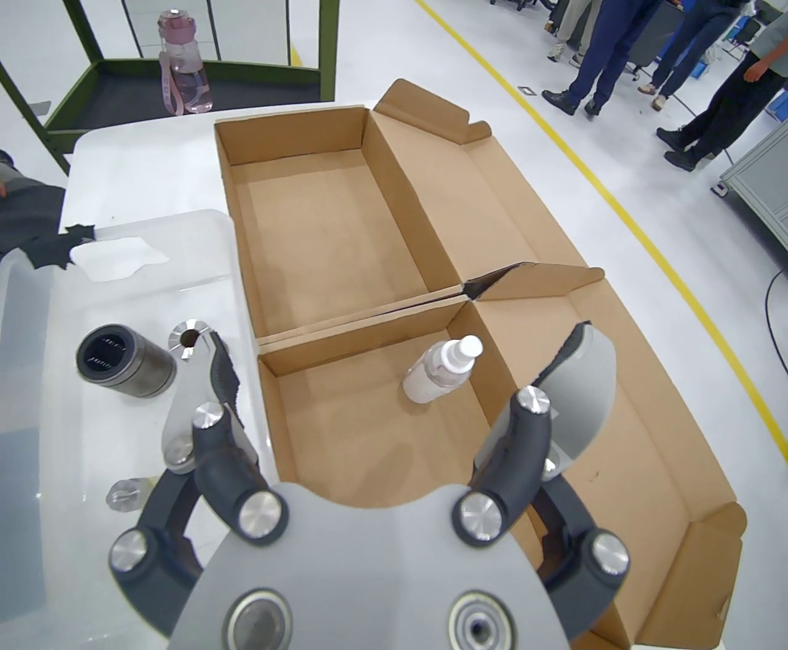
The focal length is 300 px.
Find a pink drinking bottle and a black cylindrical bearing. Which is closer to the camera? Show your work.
Pink drinking bottle: at (181, 69), depth: about 66.5 cm
Black cylindrical bearing: at (124, 363), depth: about 23.4 cm
Comparison: 23.4 < 66.5
Closer to the camera: black cylindrical bearing
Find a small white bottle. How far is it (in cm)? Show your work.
Pixel: (440, 372)
Edges: (426, 350), (460, 386)
Size in pixels = sqrt((460 - 426)^2 + (386 - 350)^2) = 50 px
Real size: about 4.0 cm
Distance = focal length * real size / size in pixels = 300 * 4.0 / 50 = 24.0 cm
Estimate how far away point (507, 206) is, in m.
0.481
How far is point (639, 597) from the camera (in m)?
0.215
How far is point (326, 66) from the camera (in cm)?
54.9
